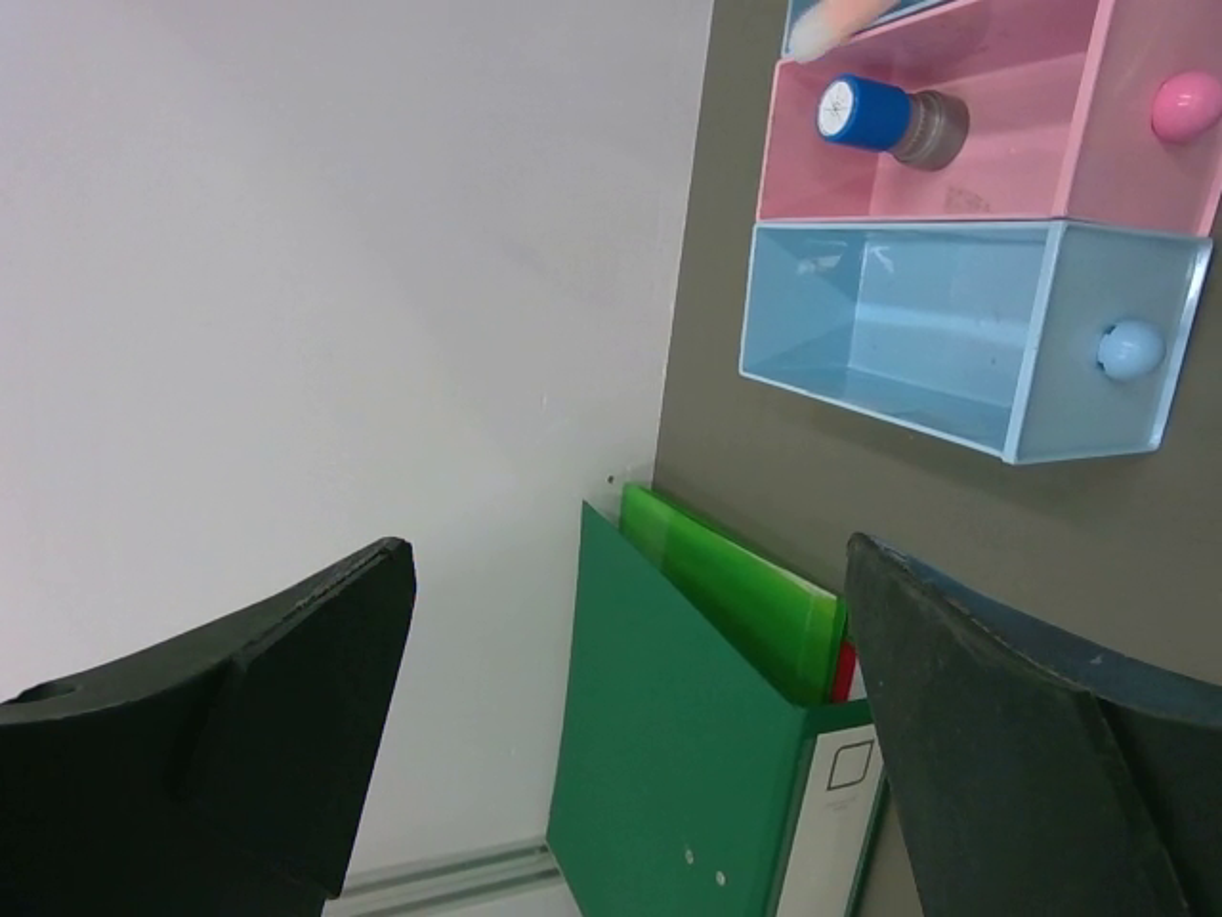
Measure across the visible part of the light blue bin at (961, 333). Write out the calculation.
Real span ≈ 18.1 cm
Edge pixels: (747, 311), (1182, 357)
Span in pixels = sqrt((1182 - 747)^2 + (357 - 311)^2) = 437 px
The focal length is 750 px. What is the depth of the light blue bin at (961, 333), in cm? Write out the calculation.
Distance = focal length * real span / span in pixels = 750 * 18.1 / 437 = 31.1 cm
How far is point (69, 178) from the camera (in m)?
0.411
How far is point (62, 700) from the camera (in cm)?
7.1
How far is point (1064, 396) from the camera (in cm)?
23.5
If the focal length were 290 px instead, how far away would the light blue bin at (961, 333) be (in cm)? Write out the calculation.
Distance = focal length * real span / span in pixels = 290 * 18.1 / 437 = 12.0 cm
